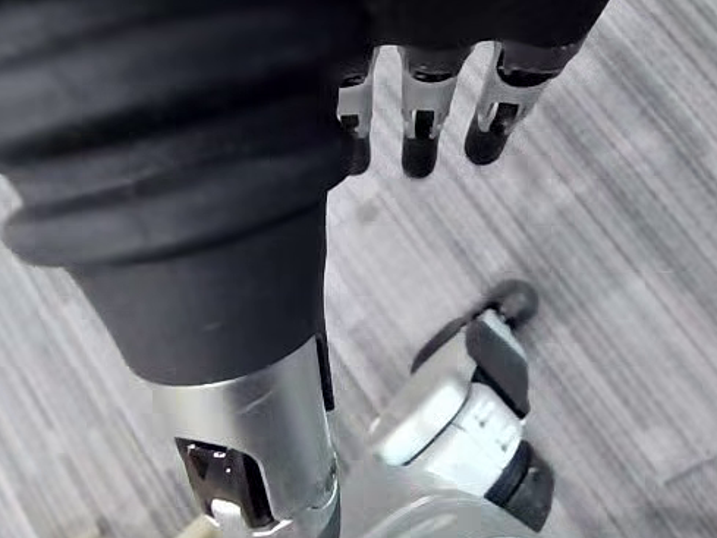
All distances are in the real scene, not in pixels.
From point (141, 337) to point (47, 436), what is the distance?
3.208 ft

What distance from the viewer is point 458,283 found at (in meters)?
0.59

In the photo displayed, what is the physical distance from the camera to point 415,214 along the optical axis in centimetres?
60.5

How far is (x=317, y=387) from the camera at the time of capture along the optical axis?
75 millimetres

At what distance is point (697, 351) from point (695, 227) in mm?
145

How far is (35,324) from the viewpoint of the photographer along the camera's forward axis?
32.26 inches

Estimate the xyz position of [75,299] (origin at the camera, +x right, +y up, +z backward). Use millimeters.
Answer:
(-505, -55, -784)

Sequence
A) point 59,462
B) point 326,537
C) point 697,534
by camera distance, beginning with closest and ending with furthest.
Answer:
point 326,537
point 697,534
point 59,462

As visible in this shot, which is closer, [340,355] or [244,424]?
[244,424]

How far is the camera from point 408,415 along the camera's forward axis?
0.29 meters

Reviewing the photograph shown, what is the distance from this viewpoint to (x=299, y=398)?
71mm

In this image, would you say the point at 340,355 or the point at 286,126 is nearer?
the point at 286,126

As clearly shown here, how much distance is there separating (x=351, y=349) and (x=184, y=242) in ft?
1.95

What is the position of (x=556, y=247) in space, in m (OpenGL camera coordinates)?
(0.248, 0.028, -0.562)

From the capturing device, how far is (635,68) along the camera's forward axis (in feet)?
1.78

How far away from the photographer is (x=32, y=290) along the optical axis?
0.82 metres

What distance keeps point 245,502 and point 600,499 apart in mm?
615

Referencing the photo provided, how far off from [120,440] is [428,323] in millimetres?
570

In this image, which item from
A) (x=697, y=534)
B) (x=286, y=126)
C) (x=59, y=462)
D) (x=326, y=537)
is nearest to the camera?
(x=286, y=126)

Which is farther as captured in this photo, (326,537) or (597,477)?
(597,477)

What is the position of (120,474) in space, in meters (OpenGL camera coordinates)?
(-0.408, -0.353, -0.758)

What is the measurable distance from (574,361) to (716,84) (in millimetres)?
366

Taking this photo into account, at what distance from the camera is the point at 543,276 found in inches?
22.26
